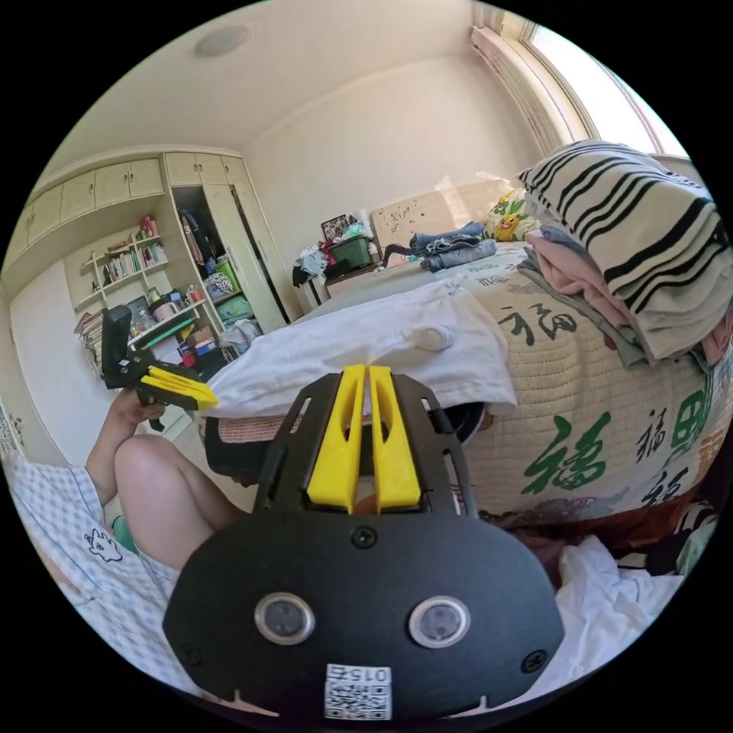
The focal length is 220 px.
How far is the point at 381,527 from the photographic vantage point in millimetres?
47

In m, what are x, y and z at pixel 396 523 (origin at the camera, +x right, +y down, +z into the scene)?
(0.009, 0.040, 0.048)

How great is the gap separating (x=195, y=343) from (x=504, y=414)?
9.109 ft

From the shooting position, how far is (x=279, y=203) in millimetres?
2496

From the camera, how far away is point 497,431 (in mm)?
207

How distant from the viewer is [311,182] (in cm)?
224.2

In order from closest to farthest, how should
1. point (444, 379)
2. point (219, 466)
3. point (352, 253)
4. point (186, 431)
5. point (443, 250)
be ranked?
1. point (444, 379)
2. point (219, 466)
3. point (443, 250)
4. point (186, 431)
5. point (352, 253)

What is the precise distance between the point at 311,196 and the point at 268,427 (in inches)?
129.80

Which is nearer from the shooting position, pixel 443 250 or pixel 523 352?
pixel 523 352

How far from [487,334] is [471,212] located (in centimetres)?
264.2

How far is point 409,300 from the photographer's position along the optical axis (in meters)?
0.443

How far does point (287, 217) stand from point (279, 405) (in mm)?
3430

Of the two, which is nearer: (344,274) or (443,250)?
(443,250)

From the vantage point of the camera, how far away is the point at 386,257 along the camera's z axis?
1.954 m

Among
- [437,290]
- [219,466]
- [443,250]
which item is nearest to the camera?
[219,466]

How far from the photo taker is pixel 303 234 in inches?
106.38

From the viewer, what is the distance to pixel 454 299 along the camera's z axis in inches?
14.85

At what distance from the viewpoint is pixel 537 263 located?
14.43 inches

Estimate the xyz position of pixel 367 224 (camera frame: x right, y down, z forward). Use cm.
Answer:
(4.4, -183.9, 236.6)

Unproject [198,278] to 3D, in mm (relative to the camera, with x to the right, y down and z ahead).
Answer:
(-1876, -1045, 1882)

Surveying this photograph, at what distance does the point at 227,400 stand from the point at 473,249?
3.257ft

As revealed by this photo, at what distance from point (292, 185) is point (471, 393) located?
359.4 centimetres
